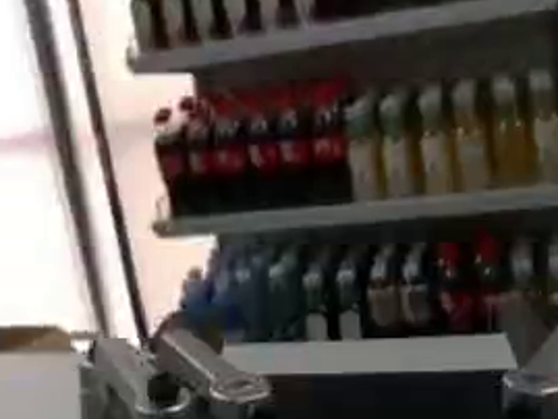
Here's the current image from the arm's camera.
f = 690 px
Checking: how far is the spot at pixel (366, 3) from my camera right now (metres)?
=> 1.37 metres
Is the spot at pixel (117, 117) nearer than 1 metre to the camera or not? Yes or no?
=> no
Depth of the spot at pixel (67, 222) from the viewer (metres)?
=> 2.42 metres
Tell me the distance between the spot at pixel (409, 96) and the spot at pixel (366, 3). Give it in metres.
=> 0.21 metres
